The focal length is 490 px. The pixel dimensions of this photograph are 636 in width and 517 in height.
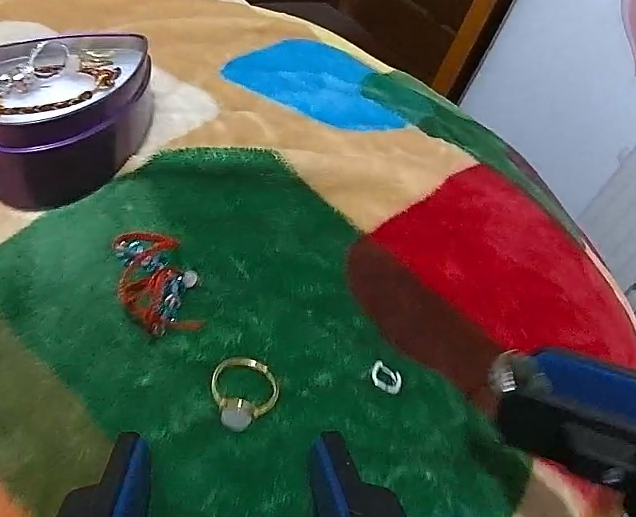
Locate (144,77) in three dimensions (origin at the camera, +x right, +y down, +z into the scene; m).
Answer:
(-0.070, -0.079, 0.190)

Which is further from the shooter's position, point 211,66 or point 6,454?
point 211,66

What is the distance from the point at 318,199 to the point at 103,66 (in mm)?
114

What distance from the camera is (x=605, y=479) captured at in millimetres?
98

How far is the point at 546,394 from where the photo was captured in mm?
117

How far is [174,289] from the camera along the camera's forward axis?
146mm

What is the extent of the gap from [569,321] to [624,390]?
0.263ft

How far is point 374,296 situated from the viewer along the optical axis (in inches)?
6.70

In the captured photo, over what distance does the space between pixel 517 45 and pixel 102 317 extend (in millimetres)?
1196

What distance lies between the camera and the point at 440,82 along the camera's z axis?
1.206 meters

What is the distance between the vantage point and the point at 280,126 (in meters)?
0.225

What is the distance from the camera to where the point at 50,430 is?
4.13 inches

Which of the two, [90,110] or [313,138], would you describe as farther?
[313,138]

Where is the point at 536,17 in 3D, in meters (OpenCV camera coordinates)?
(0.530, -0.572, 0.978)

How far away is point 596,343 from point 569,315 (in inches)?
0.81

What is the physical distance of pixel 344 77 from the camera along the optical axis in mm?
285

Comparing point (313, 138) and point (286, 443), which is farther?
point (313, 138)
